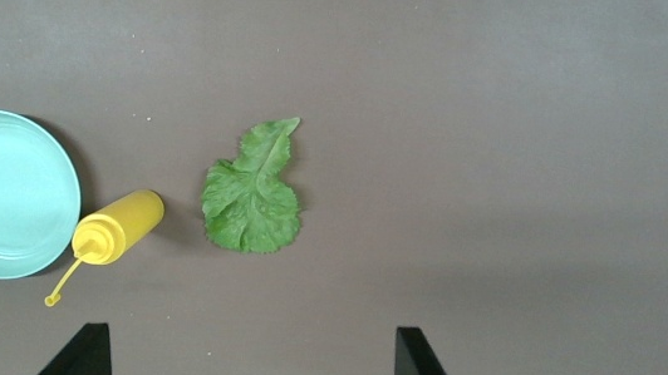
Imagine someone sliding the yellow squeeze bottle over to the green lettuce leaf. Right or left, in the image?

Right.

After a forward step of 40 centimetres, would the gripper's fingertips sit short of the yellow squeeze bottle? Write 1 for yes and 0 for no.

0

